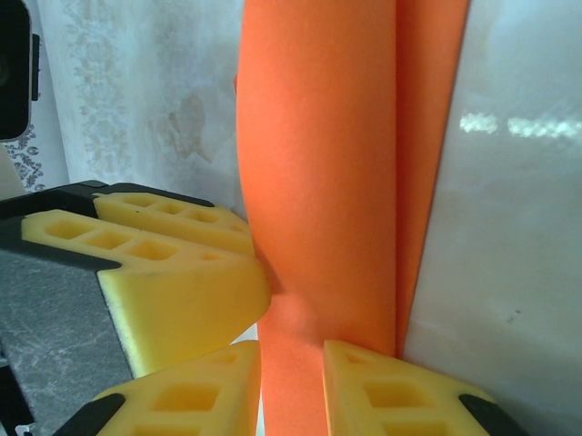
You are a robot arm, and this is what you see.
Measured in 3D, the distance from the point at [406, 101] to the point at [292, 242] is 40 millimeters.
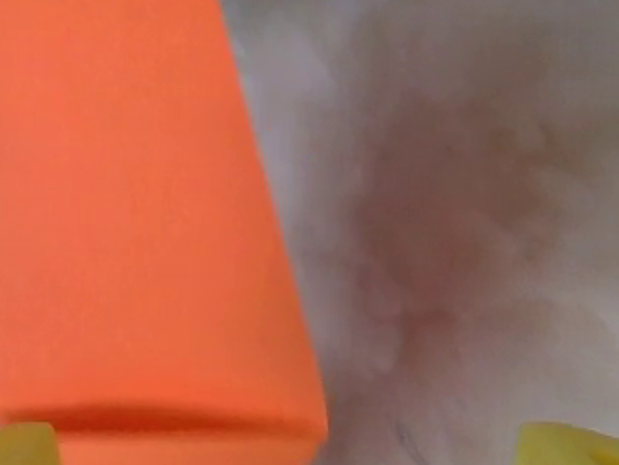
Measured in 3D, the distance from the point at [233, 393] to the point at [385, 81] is 88 millimeters.
